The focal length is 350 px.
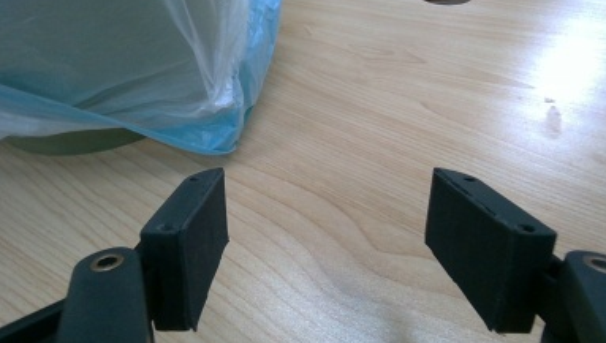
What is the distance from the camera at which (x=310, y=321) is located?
129 mm

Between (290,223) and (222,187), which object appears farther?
(290,223)

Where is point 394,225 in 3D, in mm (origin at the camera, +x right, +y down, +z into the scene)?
(41, 24, 156)

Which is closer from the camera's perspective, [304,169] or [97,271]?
[97,271]

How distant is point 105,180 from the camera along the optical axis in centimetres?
18.5

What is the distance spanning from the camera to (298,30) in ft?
0.981

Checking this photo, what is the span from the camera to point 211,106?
166 mm

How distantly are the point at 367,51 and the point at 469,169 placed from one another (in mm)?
134

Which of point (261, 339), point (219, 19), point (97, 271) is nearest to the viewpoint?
point (97, 271)

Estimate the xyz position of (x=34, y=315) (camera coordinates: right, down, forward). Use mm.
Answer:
(-48, 26, 60)

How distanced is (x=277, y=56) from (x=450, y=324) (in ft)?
0.718

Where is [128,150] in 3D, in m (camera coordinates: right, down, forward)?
(-0.103, -0.012, 0.201)

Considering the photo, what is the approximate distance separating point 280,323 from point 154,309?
0.069 metres

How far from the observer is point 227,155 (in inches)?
7.64

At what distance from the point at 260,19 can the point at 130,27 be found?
0.250 ft

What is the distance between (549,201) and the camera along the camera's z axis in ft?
0.526

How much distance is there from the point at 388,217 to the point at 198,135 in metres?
0.103

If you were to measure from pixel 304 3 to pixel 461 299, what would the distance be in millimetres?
306

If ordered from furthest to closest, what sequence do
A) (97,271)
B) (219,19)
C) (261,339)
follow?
(219,19) → (261,339) → (97,271)

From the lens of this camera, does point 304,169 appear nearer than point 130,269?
No

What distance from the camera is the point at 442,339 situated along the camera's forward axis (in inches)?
4.81

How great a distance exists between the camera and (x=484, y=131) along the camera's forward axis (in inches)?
7.70

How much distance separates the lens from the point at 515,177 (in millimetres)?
171
